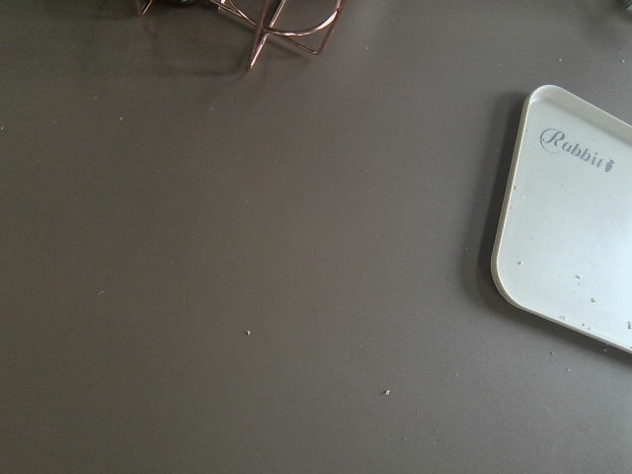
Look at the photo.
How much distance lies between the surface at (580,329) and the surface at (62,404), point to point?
Just about 39.7 centimeters.
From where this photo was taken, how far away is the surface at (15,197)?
Maybe 29.6 centimeters.
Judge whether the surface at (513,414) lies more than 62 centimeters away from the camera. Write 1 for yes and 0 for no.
0
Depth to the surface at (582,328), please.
It's roughly 39.3 centimeters from the lens.
